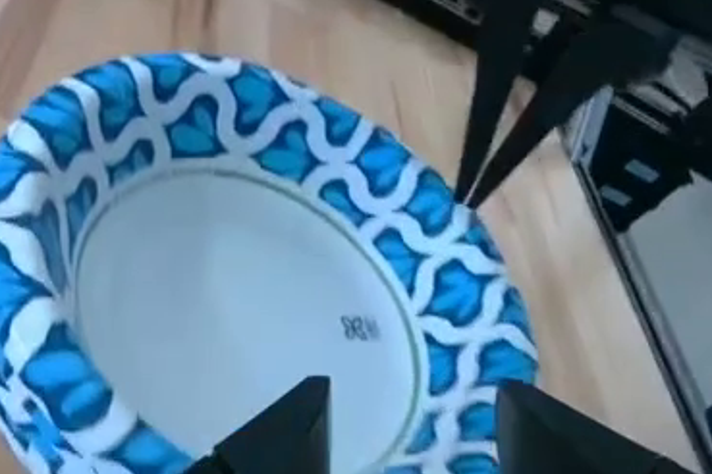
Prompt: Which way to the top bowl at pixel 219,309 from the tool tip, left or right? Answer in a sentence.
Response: In the photo, the top bowl at pixel 219,309 is found to the left of the gripper.

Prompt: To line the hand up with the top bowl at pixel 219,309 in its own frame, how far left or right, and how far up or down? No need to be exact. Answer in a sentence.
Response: In the tool frame, pointing the fingers straight at the top bowl at pixel 219,309 calls for a shift of 0.06 m left and 0.02 m down.

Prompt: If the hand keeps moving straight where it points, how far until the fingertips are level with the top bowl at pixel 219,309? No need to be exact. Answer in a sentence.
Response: Only counting the approach direction, the top bowl at pixel 219,309 is forward of the fingertip plane by 0.10 m.

